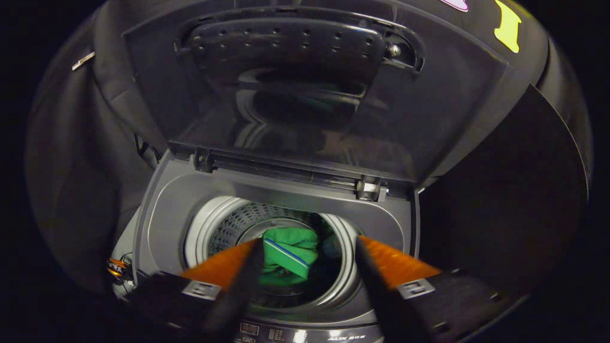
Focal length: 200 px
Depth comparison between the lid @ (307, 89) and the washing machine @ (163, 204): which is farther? Of the lid @ (307, 89) and the washing machine @ (163, 204), the one farther from the camera is the washing machine.
